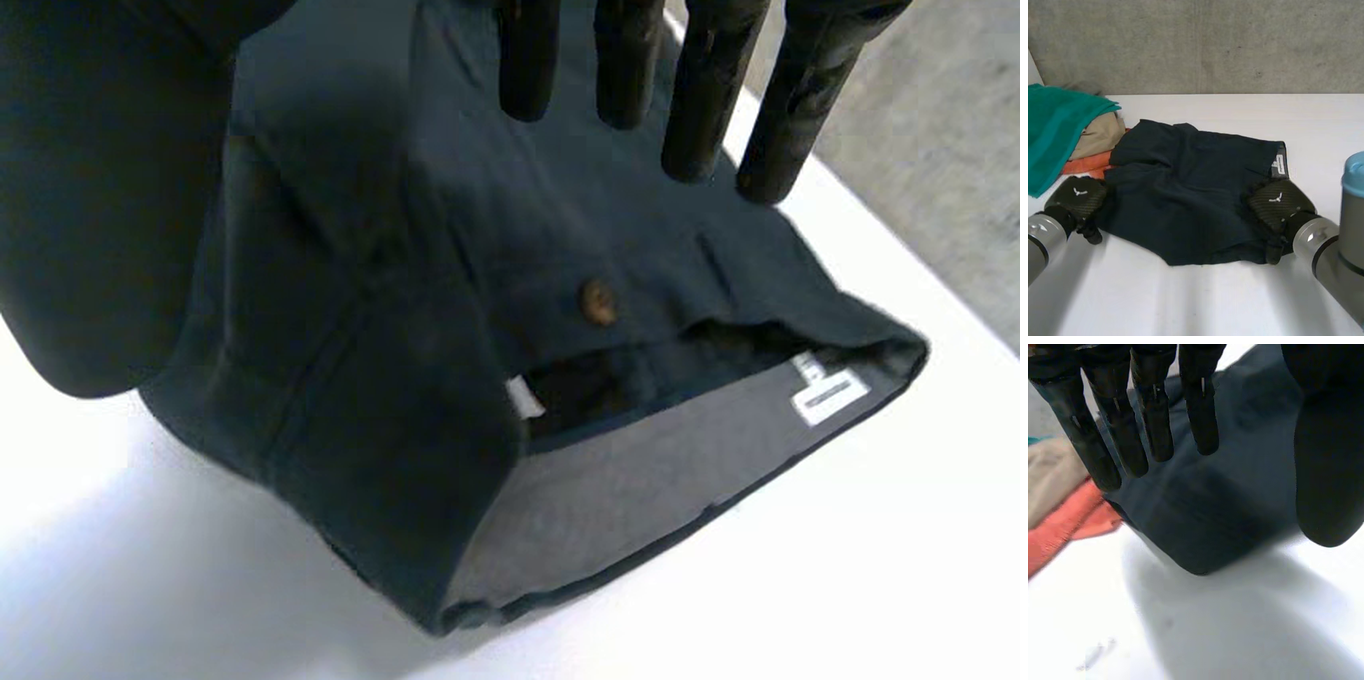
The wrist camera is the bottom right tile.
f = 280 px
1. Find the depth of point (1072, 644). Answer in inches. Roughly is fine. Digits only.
7
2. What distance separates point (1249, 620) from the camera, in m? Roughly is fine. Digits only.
0.14
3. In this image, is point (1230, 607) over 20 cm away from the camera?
nope
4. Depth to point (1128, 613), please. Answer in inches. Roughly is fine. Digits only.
7
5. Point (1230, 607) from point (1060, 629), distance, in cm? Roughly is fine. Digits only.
13
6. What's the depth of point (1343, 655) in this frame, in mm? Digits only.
116
